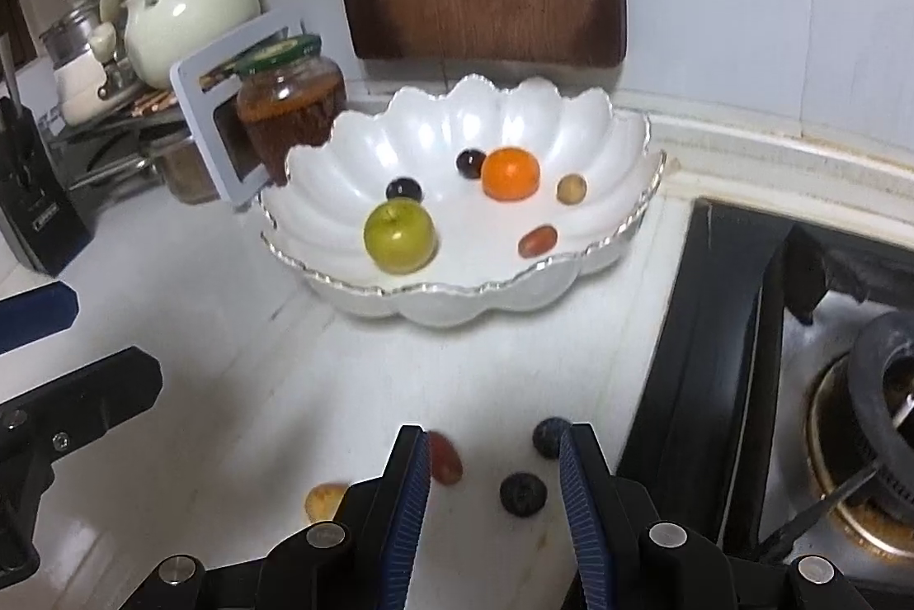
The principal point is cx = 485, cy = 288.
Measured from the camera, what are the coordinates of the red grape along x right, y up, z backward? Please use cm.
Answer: (-2.4, -7.5, -23.5)
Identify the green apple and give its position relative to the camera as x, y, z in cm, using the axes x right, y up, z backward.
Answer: (-6.1, 4.1, -31.5)
